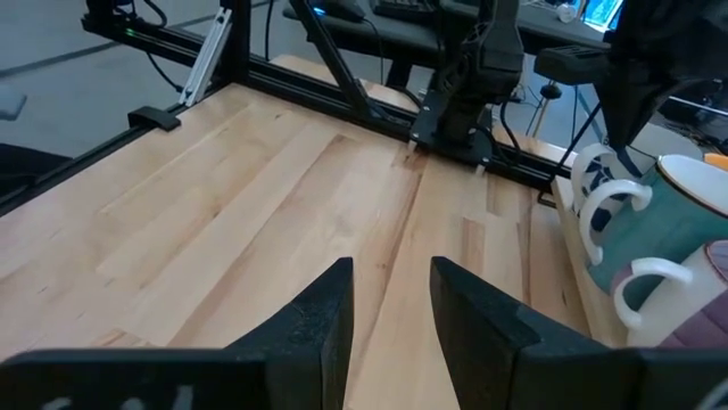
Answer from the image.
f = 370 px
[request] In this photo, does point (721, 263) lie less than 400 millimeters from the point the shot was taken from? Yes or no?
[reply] yes
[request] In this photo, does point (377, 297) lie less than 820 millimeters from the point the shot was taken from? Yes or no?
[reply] yes
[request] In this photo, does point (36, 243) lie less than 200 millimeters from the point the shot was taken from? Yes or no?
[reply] no
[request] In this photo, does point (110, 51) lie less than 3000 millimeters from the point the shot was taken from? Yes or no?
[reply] yes
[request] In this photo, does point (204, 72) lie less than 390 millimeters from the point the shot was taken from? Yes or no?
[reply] no
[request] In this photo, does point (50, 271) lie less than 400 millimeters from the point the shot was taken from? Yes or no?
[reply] yes
